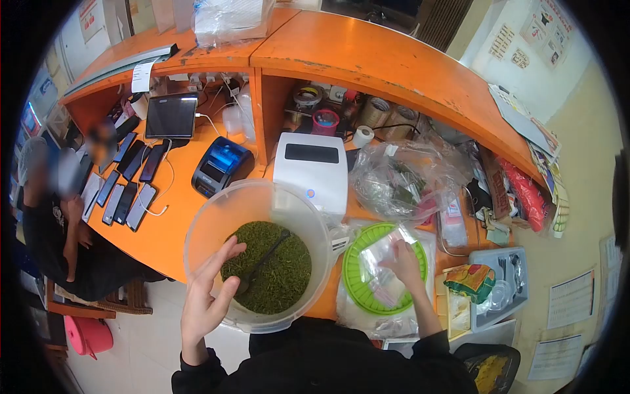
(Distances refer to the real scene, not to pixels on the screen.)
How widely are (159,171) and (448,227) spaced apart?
1.055 meters

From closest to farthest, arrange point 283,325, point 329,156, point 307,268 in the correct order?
point 283,325 < point 307,268 < point 329,156

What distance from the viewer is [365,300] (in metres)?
0.451

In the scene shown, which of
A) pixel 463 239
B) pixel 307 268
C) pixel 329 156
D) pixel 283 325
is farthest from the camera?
pixel 463 239

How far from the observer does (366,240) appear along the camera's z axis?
515 mm

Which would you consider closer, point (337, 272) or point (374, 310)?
point (374, 310)

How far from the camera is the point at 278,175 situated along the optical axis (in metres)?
0.440

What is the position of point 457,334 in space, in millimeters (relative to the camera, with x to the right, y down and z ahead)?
(426, 417, 412)

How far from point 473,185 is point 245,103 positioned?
0.899 meters

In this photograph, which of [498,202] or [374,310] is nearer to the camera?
[374,310]

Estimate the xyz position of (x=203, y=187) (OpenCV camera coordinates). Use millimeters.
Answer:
(-337, -35, 513)

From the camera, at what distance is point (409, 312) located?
460 mm

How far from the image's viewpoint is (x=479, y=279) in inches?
14.93

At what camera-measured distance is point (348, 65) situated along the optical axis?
28.5cm

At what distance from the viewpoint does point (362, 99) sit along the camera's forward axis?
0.660 metres

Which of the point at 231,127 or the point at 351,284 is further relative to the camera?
the point at 231,127

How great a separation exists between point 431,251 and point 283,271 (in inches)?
17.19

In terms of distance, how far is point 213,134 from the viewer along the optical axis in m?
0.672

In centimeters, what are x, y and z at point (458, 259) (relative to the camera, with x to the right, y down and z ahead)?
(50.3, 22.0, 58.9)

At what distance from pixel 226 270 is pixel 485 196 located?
0.922 m

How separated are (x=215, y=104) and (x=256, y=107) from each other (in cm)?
49.5

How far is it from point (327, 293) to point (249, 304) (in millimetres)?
206

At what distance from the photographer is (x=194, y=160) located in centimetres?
60.6
